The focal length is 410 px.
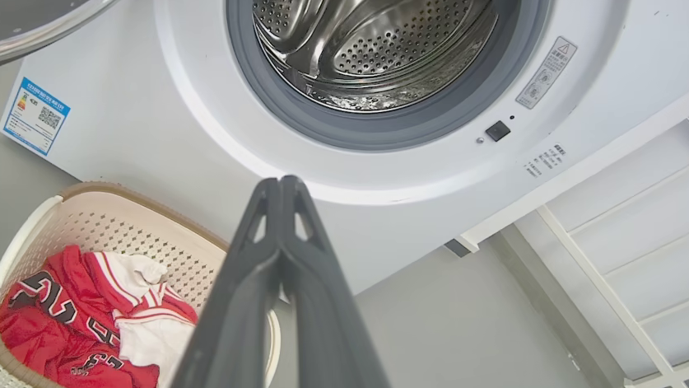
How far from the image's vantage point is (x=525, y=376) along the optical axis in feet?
4.356

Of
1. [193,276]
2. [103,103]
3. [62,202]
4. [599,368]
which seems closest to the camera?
[62,202]

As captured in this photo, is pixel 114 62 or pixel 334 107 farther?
pixel 334 107

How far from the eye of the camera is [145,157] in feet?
1.752

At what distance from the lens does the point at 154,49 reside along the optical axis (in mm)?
435

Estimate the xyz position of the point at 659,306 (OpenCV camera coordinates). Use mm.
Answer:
(1213, 434, 1729)

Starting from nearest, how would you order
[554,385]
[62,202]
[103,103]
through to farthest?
[62,202] → [103,103] → [554,385]

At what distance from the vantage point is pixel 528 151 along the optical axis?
1.730 ft

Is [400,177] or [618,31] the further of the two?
[400,177]

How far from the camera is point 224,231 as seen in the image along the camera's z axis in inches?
24.29

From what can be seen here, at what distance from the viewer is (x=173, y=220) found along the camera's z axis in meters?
0.513

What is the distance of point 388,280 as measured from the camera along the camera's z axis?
1089 mm

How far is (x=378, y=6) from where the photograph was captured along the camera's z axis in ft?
2.584

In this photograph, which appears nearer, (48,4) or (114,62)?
(48,4)

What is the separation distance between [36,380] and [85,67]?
34.7cm

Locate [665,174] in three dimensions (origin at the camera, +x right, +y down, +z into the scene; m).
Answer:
(1.240, -0.080, 1.709)

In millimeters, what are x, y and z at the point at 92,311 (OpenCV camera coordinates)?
(-312, 148, 474)

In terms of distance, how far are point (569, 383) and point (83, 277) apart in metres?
1.620

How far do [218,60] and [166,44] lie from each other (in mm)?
63

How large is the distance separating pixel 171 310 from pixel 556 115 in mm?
546

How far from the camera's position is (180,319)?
1.765ft

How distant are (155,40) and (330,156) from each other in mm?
263

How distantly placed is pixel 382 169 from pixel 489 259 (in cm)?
128.0
